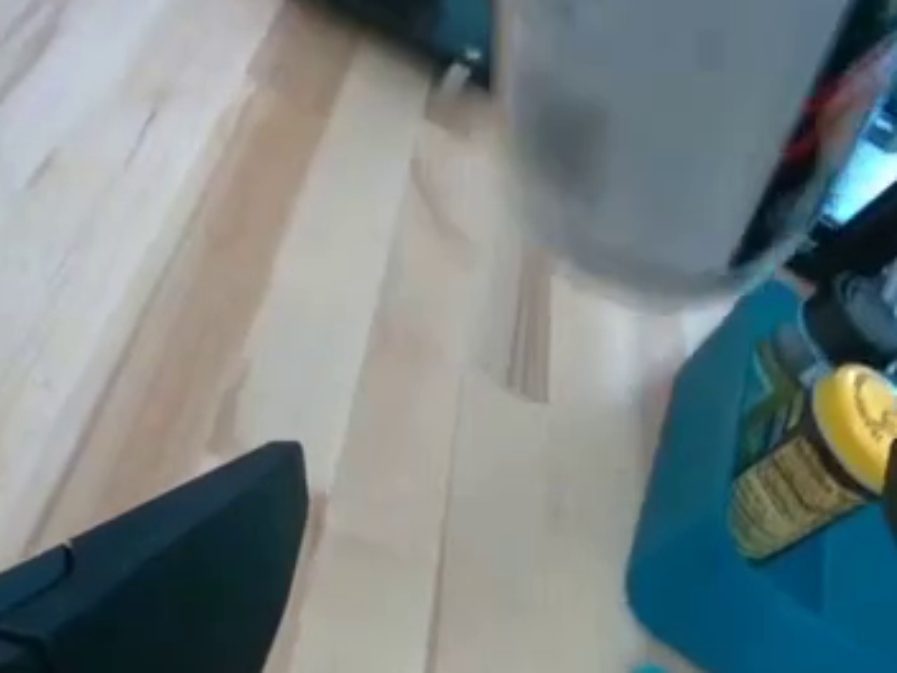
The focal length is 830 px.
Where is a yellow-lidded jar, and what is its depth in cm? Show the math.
Position in the image: (816, 477)
Edge pixels: (780, 439), (866, 503)
Span in pixels = √((866 - 780)² + (503 - 439)²) = 107 px
Physical span ≈ 3.7 cm
Distance from the camera = focal length × physical span / span in pixels = 830 × 3.7 / 107 = 28.7 cm
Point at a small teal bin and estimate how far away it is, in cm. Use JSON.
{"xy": [803, 628], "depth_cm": 29.1}
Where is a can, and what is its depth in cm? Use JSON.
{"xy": [709, 47], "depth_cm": 8.5}
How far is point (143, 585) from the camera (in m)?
0.068
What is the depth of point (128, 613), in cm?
6.6
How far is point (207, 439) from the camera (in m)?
0.270
